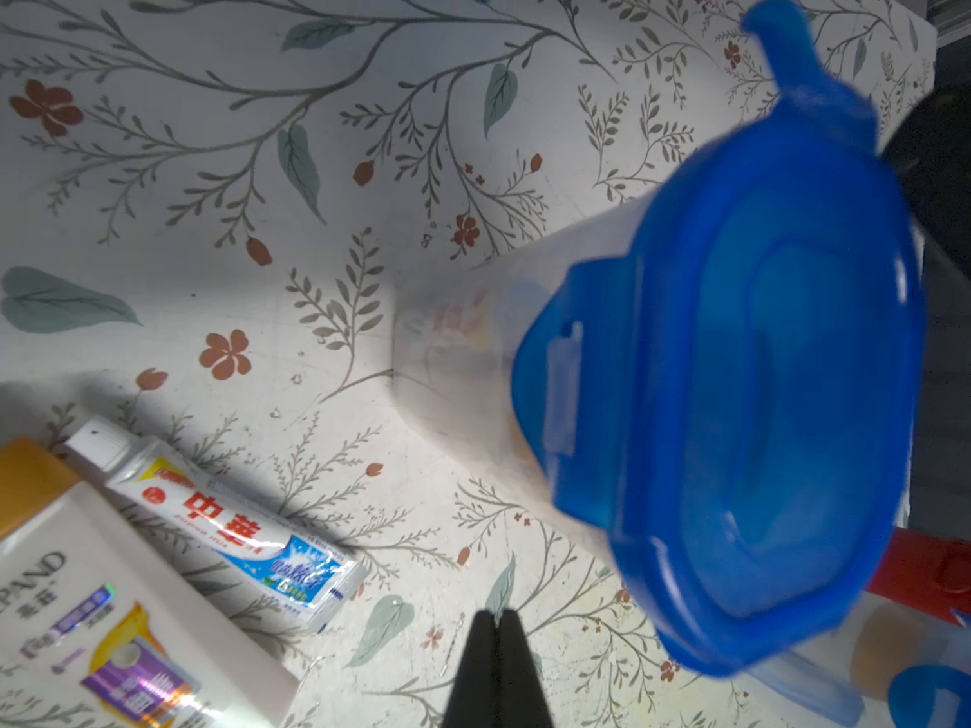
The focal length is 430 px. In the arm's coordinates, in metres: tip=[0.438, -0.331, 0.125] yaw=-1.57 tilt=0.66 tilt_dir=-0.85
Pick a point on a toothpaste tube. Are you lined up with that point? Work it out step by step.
Toothpaste tube: pixel (297, 567)
Spot straight below the gripper: (368, 501)
Gap right in the image ≈ -0.029 m
Gap up in the image ≈ -0.018 m
Image right, in the arm's axes = (cos(yaw), sin(yaw)) = (cos(-1.57), sin(-1.57)) = (0.001, -1.000)
Image up, in the arm's axes = (-sin(yaw), cos(yaw)) = (1.000, 0.001)
Move = gap right · image right + gap up · image up = -0.029 · (0.001, -1.000) + (-0.018) · (1.000, 0.001) = (-0.018, 0.029) m
Goal = tip + move = (0.438, -0.331) + (-0.018, 0.029) = (0.420, -0.302) m
Length of the move = √((-0.018)² + 0.029²) = 0.034 m
Lined up (within 0.02 m)? 0.034 ≥ 0.02, so no
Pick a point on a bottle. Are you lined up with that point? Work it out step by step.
Bottle: pixel (13, 551)
Spot straight below the gripper: (368, 501)
Gap right in the image ≈ -0.100 m
Gap up in the image ≈ 0.009 m (measured in the arm's xy plane; from this camera angle, the point appears below the landing spot)
Image right, in the arm's axes = (cos(yaw), sin(yaw)) = (cos(-1.57), sin(-1.57)) = (0.001, -1.000)
Image up, in the arm's axes = (-sin(yaw), cos(yaw)) = (1.000, 0.001)
Move = gap right · image right + gap up · image up = -0.100 · (0.001, -1.000) + 0.009 · (1.000, 0.001) = (0.009, 0.100) m
Goal = tip + move = (0.438, -0.331) + (0.009, 0.100) = (0.447, -0.231) m
Length of the move = √(0.009² + 0.100²) = 0.100 m
Lined up (within 0.02 m)? 0.100 ≥ 0.02, so no
